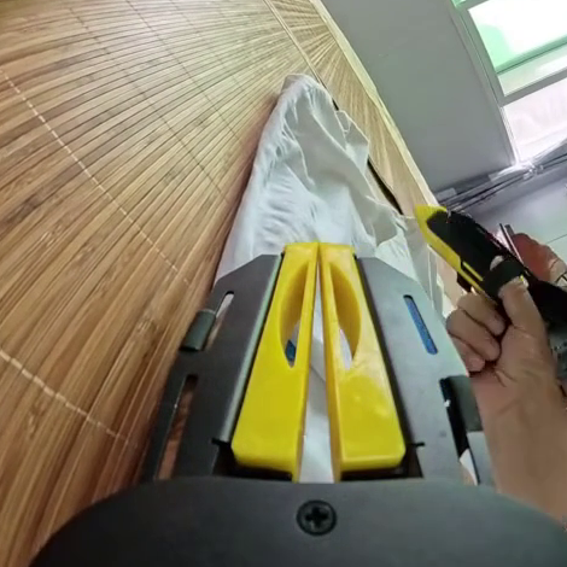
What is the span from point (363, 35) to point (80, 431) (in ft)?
10.002

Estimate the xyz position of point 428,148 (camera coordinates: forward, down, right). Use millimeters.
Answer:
(2823, -1254, 1357)

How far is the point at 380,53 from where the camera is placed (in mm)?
2327

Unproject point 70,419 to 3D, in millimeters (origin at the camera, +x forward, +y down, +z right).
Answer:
(139, 66, -102)

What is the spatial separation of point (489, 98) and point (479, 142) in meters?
0.449

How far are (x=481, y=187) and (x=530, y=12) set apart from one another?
1.743m

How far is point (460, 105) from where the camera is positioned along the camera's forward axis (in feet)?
8.220

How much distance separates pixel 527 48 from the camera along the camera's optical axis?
2053 millimetres

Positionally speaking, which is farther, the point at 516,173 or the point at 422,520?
the point at 516,173

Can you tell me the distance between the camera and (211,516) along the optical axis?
50 mm

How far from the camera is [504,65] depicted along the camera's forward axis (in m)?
2.235

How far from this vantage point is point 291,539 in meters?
0.047

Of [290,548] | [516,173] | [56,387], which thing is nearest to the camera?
[290,548]

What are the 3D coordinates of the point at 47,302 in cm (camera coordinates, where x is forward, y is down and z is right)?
(14.7, 1.1, -11.7)

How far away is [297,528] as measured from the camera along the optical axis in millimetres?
48

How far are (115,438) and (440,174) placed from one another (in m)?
3.443

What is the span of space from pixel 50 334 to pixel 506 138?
11.864 ft

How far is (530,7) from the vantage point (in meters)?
1.760

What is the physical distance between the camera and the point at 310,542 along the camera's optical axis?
4.7cm

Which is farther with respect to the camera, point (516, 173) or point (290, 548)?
point (516, 173)

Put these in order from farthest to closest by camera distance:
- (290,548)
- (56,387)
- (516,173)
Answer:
(516,173) > (56,387) > (290,548)
